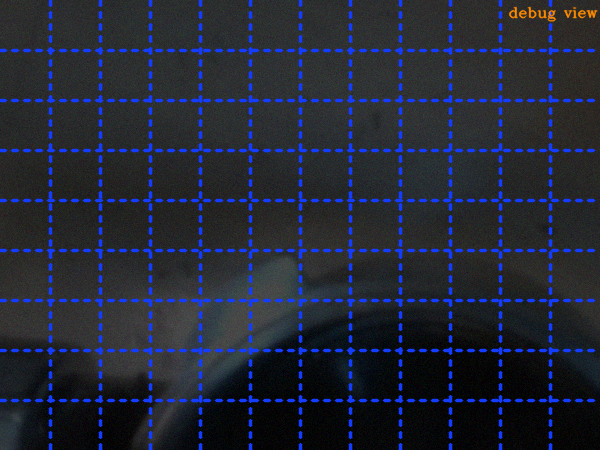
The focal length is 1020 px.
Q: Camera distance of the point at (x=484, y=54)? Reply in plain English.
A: The range from the camera to the point at (x=484, y=54) is 10.0 inches.
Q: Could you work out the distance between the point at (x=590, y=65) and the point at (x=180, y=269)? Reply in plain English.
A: The actual distance between the point at (x=590, y=65) and the point at (x=180, y=269) is close to 4.7 inches.
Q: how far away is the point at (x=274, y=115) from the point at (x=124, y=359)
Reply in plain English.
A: The point at (x=124, y=359) and the point at (x=274, y=115) sit about 3.1 inches from each other.
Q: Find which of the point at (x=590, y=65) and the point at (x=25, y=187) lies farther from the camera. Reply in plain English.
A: Of the point at (x=590, y=65) and the point at (x=25, y=187), the more remote from the camera is the point at (x=25, y=187).
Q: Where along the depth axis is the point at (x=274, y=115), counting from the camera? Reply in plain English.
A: The scene depth at the point at (x=274, y=115) is 10.6 inches.
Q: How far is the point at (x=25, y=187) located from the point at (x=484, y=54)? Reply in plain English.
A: Going straight from the point at (x=25, y=187) to the point at (x=484, y=54) covers 5.1 inches.
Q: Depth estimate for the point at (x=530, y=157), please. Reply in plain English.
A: In camera coordinates, the point at (x=530, y=157) has a depth of 9.9 inches.
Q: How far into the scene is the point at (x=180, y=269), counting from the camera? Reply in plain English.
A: The point at (x=180, y=269) appears at a camera distance of 11.0 inches.
